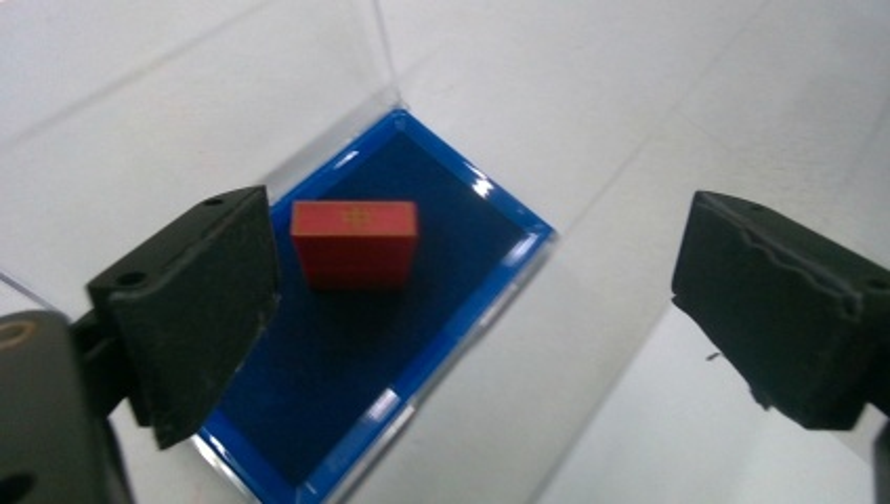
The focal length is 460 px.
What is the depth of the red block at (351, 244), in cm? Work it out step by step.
Actual span ~ 3.2 cm
Edge pixels: (294, 244), (416, 244)
Span in pixels = 416 - 294 = 122 px
Distance = focal length * actual span / span in pixels = 460 * 3.2 / 122 = 12.1 cm
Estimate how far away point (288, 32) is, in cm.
21.7
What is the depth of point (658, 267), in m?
0.196
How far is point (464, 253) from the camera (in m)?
0.169
